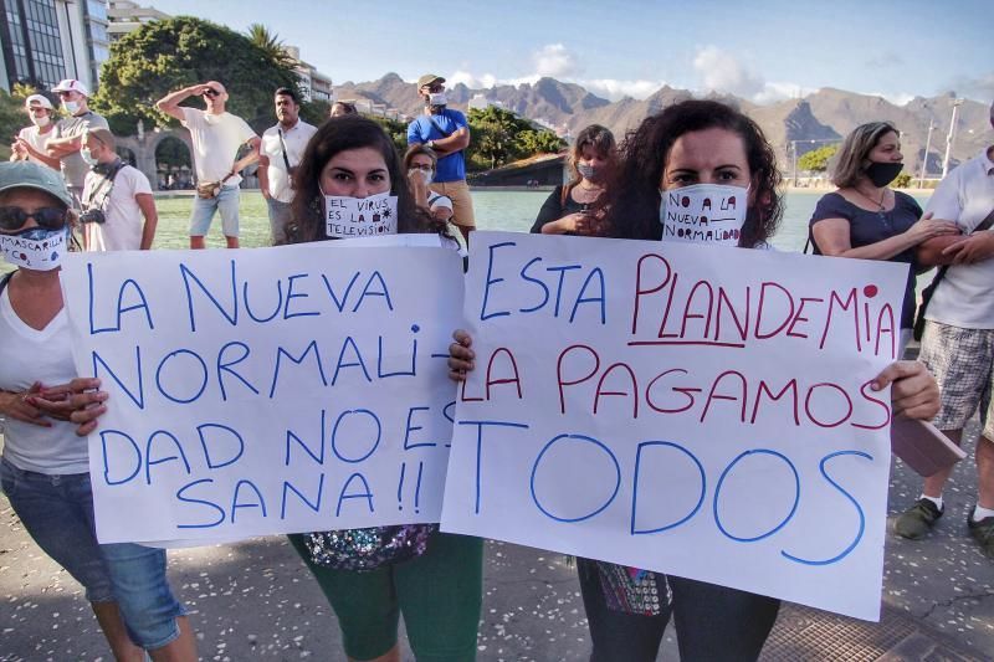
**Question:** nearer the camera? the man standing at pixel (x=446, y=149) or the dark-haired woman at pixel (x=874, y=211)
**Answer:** Should be the dark-haired woman.

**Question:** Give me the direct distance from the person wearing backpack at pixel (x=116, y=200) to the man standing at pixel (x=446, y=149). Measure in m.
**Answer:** About 1.84 metres, straight-line.

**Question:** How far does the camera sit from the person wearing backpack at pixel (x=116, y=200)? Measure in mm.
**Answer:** Approximately 3668 millimetres.

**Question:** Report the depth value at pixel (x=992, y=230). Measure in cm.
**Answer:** Maybe 234 centimetres.

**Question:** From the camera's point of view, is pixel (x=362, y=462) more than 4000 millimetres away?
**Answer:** no

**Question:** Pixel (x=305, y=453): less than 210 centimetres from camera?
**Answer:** yes

